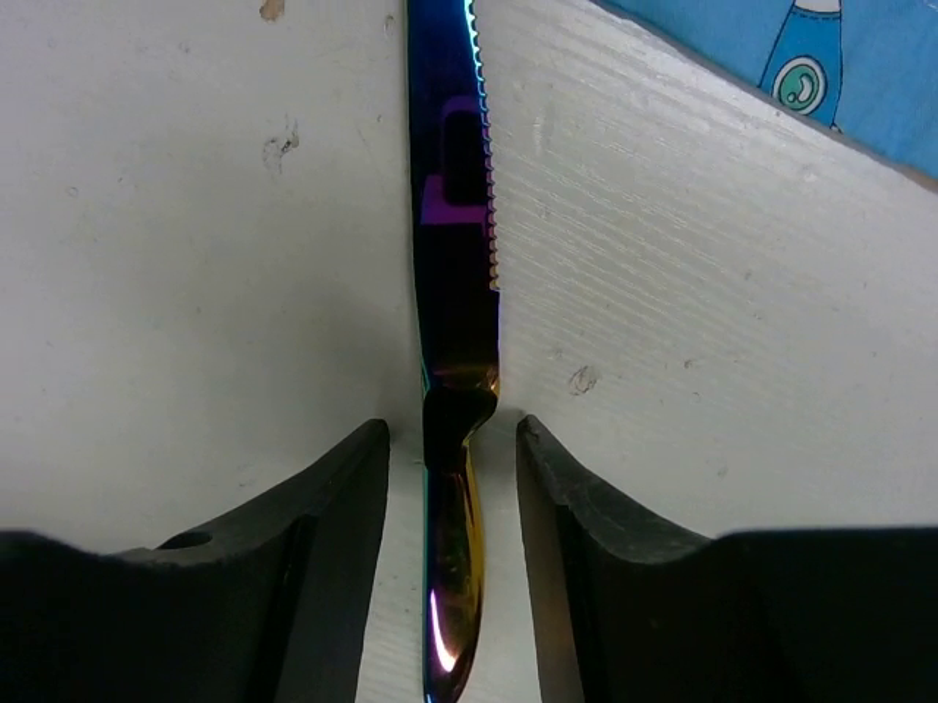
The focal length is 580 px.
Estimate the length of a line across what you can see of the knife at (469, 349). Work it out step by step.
Physical size ~ 1.8 cm
Endpoints: (422, 351), (496, 349)
Size in pixels = sqrt((496 - 422)**2 + (351 - 349)**2) = 74 px
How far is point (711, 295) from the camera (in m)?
0.138
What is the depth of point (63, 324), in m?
0.143
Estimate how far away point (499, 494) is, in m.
0.158
